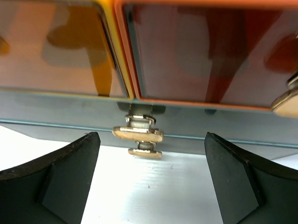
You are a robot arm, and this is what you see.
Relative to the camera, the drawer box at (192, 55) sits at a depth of 2.9 in.
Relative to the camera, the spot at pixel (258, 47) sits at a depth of 2.6 in.
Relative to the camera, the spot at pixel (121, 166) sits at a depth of 10.4 in.
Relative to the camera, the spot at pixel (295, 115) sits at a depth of 3.4 in.
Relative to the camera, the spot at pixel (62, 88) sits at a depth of 4.5 in.
